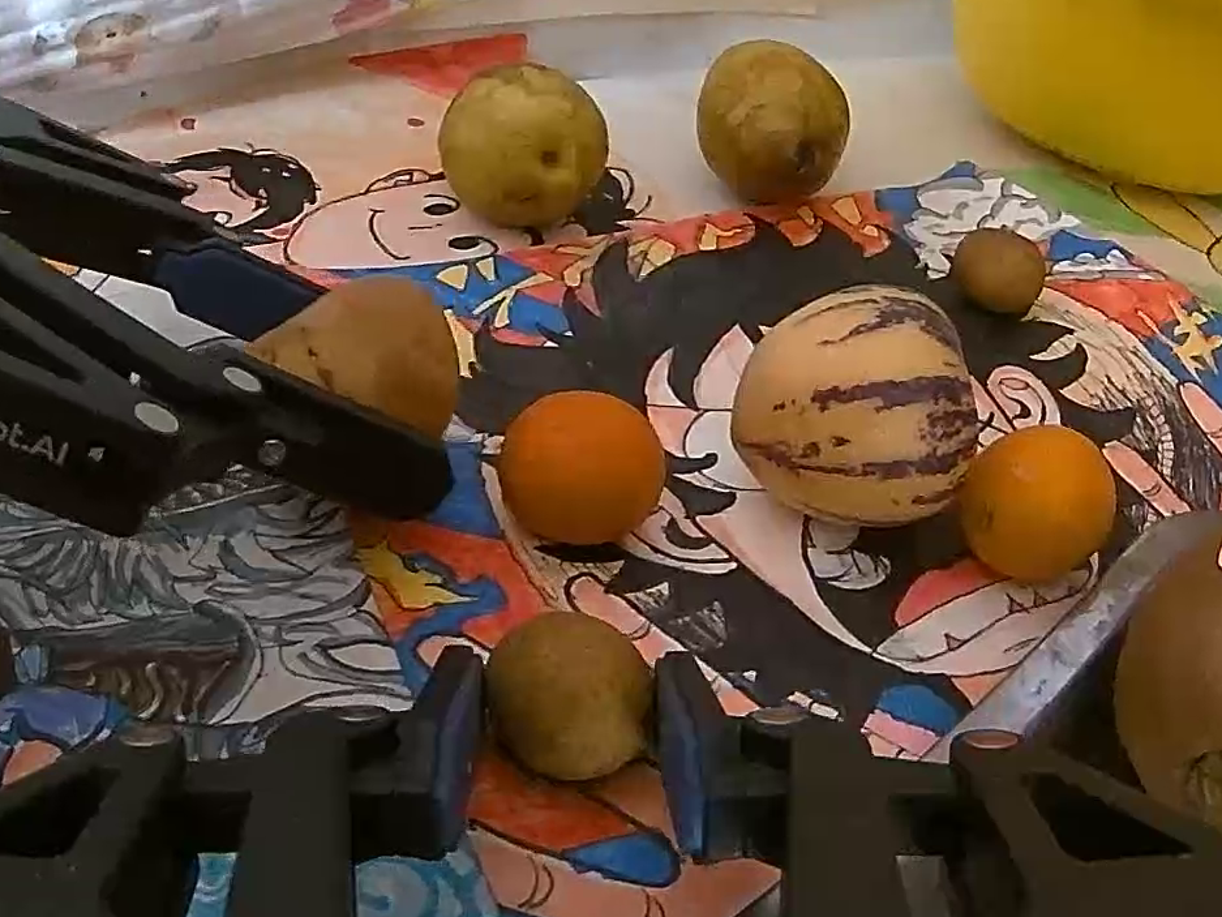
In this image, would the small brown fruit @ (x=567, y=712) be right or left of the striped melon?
Left.
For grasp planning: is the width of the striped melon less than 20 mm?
No.
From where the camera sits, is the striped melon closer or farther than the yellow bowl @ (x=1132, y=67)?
Closer.
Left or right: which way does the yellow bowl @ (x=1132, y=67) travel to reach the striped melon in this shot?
Left.
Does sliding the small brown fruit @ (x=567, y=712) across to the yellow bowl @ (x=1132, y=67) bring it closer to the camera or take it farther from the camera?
Farther.
